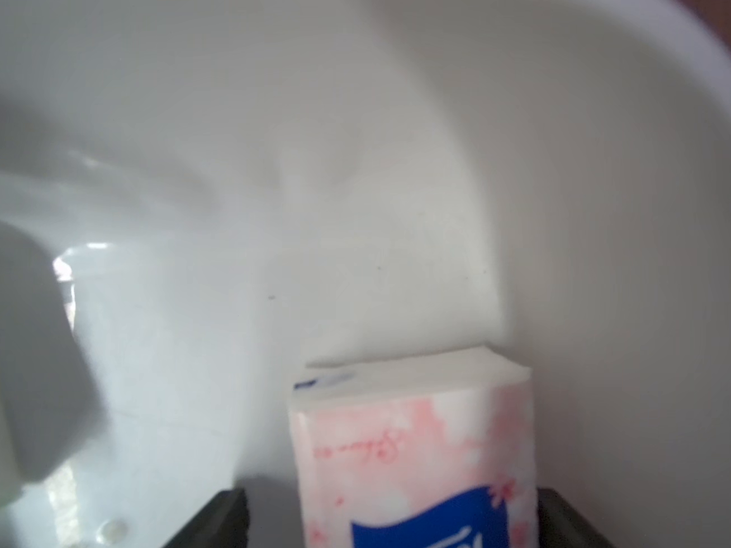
Question: How far is the spot at pixel (327,255) from me, looking through this camera?
Answer: 0.10 metres

Question: Could you work out the distance between the spot at pixel (146,320) and the spot at pixel (307,318)?
Answer: 0.04 metres

Question: The spot at pixel (421,443) and the spot at pixel (144,242): distance?
Answer: 0.08 metres

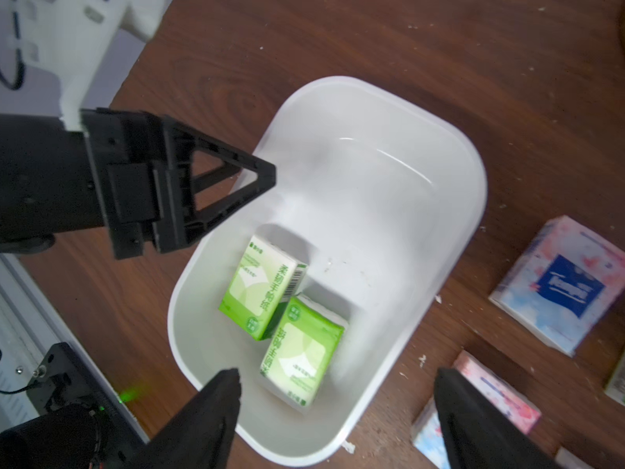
Question: How far is the spot at pixel (299,55) from me, looking through this camera?
Answer: 0.30 metres

Question: Could you work out the distance between the spot at pixel (299,55) and the spot at pixel (188,44)?
Answer: 0.16 metres

Question: The spot at pixel (314,414) and the spot at pixel (488,161): distance?
Answer: 0.25 metres

